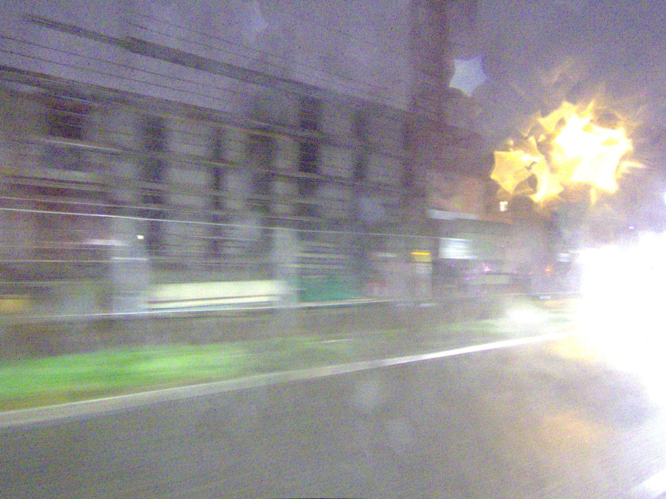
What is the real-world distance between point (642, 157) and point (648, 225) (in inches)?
325

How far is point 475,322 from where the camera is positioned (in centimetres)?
905

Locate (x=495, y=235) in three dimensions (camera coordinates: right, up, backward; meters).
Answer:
(6.71, 0.53, -17.24)

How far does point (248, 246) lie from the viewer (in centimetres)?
1993

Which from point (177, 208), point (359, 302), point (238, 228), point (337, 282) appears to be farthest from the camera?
point (238, 228)

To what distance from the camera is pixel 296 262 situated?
53.8 feet

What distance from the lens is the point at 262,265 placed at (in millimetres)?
17746

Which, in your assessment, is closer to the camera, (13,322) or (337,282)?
(13,322)

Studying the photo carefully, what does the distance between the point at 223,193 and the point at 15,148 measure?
783 centimetres

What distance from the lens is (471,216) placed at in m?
16.4

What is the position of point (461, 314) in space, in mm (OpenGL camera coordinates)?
(3048, -1485, -9816)

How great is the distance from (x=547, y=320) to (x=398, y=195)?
609 inches

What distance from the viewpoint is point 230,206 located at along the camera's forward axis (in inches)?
690

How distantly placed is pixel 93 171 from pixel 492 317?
49.1 ft

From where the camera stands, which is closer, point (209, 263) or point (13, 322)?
point (13, 322)

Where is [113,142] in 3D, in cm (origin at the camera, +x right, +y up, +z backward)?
(-816, 384, -1499)

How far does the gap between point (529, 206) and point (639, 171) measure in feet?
124

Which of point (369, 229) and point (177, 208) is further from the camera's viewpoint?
point (369, 229)

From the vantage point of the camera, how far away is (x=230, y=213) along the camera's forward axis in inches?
734

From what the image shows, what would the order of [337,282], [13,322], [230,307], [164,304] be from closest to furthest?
[13,322] < [164,304] < [230,307] < [337,282]

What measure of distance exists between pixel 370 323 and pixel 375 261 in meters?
10.3

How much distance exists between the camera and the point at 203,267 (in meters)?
17.8

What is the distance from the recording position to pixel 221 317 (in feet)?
27.5
